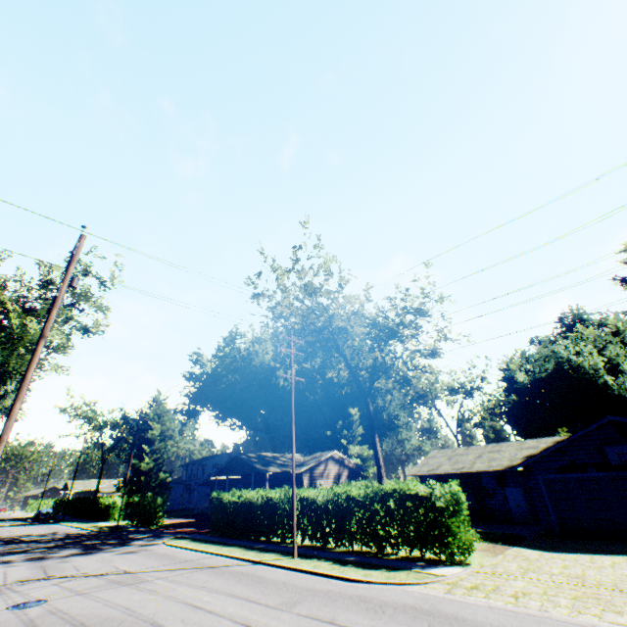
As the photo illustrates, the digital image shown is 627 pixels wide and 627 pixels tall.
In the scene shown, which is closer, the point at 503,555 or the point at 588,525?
the point at 503,555

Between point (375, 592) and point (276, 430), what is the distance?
56609 millimetres

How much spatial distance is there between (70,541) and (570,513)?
35627mm

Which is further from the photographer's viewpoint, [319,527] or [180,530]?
[180,530]

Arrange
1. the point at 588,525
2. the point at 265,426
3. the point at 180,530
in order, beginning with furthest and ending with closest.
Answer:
the point at 265,426 > the point at 180,530 > the point at 588,525

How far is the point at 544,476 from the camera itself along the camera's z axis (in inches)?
741

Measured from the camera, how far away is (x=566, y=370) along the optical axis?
43938 millimetres

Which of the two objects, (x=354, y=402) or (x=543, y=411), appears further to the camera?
(x=354, y=402)

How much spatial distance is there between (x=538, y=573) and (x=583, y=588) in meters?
1.91

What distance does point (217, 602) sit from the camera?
32.9 feet

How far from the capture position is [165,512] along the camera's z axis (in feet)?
174

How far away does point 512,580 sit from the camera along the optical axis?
10523mm

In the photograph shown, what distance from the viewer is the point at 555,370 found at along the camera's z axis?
149 ft

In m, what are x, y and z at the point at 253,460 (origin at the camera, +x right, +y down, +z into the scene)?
(-6.52, 15.96, 33.94)

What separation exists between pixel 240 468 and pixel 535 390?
47.3m

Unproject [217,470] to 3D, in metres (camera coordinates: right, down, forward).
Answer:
(-11.39, 18.75, 37.38)

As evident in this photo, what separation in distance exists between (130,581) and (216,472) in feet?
86.1

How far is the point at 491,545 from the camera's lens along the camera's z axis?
1606 cm

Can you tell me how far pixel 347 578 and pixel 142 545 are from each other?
17.5 metres

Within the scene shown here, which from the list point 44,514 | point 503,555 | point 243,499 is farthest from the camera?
point 44,514

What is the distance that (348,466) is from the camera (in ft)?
133

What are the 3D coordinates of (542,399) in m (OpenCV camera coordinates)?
(35.07, 13.14, 48.06)

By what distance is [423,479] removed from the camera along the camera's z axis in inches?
1120
